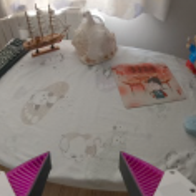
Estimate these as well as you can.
- Any idea how far the white plush toy at (93, 34) is from point (67, 120)? A rough figure will do.
- 32 cm
- Looking at this photo, what's the depth of the white plush toy at (93, 34)? A rough figure will do.
- 50 cm
- How much distance separates the camera from the small model ship at (45, 34)? A rough figure will do.
- 57 cm
